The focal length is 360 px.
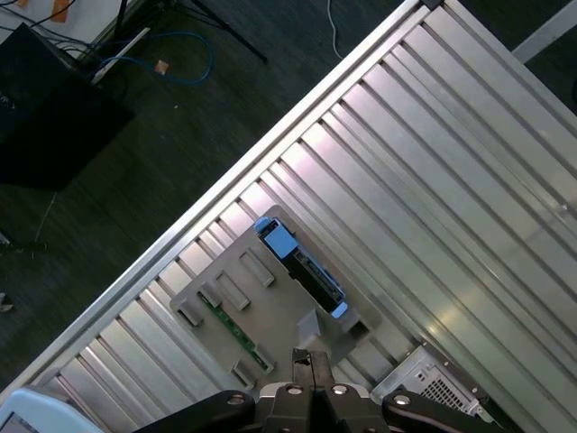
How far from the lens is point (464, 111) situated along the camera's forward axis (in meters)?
0.49

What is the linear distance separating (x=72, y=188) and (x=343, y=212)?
1.28 metres

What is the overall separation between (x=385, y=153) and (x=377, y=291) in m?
0.19

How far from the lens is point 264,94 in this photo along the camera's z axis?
1358mm

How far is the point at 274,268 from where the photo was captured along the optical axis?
0.48 metres

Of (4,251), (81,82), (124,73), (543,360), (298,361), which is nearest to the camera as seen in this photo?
(298,361)

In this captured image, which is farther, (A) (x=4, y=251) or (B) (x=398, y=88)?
(A) (x=4, y=251)

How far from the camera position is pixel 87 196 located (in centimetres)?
137.0

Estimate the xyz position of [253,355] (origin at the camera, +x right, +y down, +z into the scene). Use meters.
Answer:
(-0.045, 0.175, 0.461)

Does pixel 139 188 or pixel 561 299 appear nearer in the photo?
pixel 561 299

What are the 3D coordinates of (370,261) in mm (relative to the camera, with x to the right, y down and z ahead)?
(113, 56, 491)

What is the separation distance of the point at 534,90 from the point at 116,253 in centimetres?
135.8

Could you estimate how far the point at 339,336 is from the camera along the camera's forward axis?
1.584ft

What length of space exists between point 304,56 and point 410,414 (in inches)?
56.33

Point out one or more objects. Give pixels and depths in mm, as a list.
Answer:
- block (236, 333): 467 mm
- disk (303, 266): 339 mm

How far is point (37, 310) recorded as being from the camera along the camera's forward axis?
1.36m

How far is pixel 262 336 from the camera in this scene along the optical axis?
48.5 centimetres

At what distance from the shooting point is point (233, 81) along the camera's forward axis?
1.37 metres
